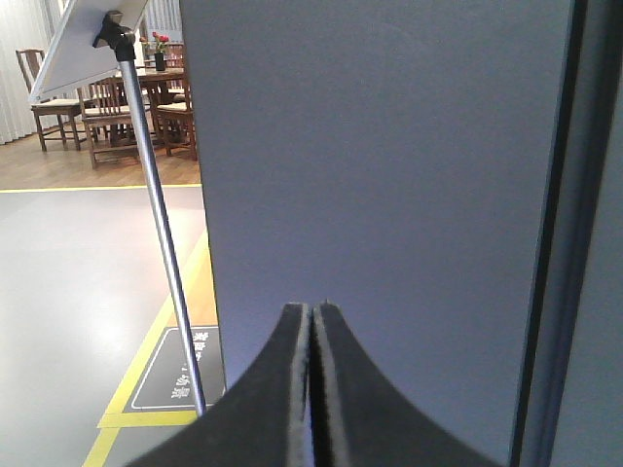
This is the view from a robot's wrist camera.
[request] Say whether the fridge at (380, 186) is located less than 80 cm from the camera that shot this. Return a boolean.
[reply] True
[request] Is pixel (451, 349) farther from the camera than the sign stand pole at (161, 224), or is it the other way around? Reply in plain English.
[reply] Of pixel (451, 349) and the sign stand pole at (161, 224), the more remote from the camera is the sign stand pole at (161, 224).
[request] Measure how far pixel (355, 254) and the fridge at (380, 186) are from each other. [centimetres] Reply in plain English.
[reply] The 3D distance between pixel (355, 254) and the fridge at (380, 186) comes to 8.6 cm.
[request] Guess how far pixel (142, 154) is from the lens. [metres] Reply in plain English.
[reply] The distance between the lens and pixel (142, 154) is 0.838 m.
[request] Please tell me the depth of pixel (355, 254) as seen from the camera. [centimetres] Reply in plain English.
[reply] Relative to the camera, pixel (355, 254) sits at a depth of 55.5 cm.
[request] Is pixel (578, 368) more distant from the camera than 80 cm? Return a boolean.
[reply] False
